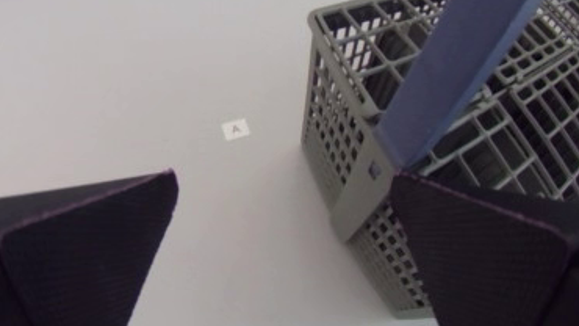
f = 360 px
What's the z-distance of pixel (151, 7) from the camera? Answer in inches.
The depth is 12.2 inches.
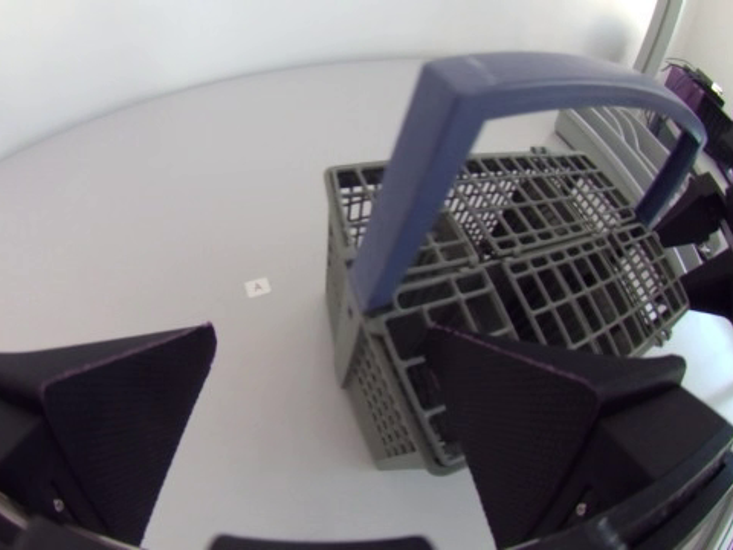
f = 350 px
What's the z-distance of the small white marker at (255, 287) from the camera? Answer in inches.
The depth is 10.3 inches.
